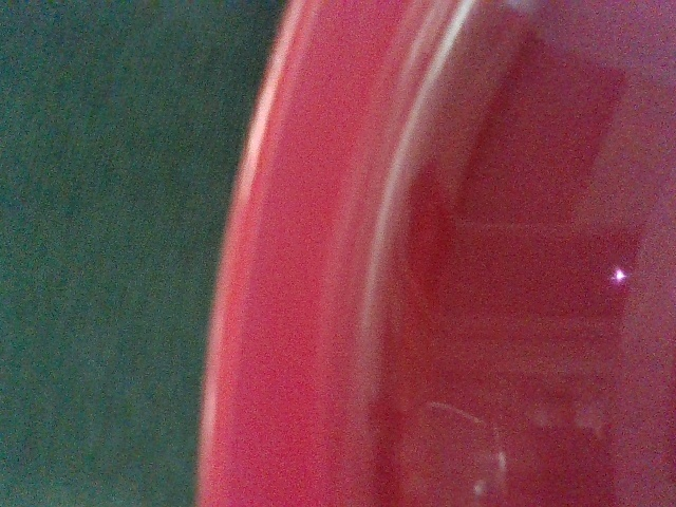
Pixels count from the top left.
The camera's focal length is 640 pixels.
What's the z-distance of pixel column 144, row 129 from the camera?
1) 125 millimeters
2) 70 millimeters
2
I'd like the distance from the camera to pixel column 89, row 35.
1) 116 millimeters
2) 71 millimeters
2
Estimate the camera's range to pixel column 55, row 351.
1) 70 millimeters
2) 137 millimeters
1
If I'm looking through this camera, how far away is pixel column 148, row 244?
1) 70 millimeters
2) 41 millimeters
1
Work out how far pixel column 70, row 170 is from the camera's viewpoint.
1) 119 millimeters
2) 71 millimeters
2
